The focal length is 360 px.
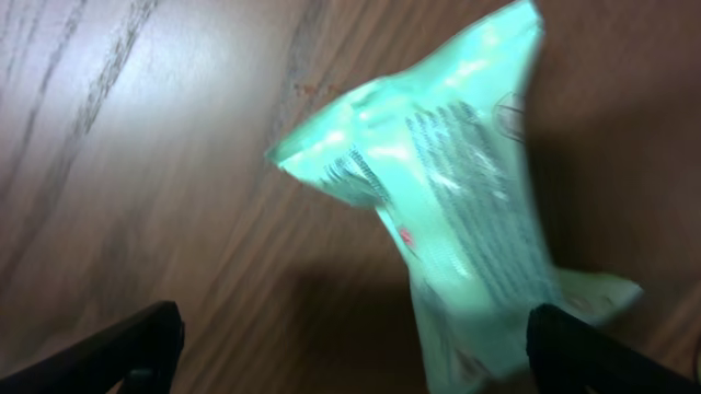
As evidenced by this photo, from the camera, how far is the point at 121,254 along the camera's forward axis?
15.0 cm

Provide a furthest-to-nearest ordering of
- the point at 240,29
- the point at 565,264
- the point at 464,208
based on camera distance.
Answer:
the point at 565,264, the point at 240,29, the point at 464,208

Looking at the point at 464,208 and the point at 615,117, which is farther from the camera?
the point at 615,117

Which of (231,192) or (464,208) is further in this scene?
(231,192)

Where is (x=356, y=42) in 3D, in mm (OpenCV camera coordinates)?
(1, -58, 132)

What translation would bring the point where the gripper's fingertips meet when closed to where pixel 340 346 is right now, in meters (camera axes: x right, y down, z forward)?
(-0.005, 0.033, 0.065)

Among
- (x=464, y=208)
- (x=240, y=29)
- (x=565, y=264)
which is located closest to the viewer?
(x=464, y=208)

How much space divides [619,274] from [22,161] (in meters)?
0.25

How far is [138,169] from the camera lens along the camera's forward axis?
0.14 m

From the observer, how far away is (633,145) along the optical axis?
0.462 feet

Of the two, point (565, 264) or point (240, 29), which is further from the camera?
point (565, 264)

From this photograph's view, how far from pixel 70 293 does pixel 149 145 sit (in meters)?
0.08

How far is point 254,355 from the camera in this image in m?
0.16

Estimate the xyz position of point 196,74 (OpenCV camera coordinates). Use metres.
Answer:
(-0.059, -0.046, 0.133)

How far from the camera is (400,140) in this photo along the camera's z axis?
95 millimetres

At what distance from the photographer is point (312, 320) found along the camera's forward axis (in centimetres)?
15.7

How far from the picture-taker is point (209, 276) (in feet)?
0.50

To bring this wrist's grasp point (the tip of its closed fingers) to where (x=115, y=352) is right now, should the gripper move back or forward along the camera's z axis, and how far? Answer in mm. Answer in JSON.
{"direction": "back", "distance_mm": 23}

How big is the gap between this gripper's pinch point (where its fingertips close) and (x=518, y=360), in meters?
0.06

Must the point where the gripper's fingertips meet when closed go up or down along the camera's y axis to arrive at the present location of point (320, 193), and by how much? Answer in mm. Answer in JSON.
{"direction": "up", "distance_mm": 36}

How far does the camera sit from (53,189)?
14.3 cm

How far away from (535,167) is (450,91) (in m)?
0.07

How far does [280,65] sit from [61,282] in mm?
133

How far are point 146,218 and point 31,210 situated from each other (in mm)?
47

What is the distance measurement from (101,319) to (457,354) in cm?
15.2

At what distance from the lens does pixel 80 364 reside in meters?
0.06

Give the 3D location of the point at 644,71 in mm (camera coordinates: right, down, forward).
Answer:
(111, -48, 134)
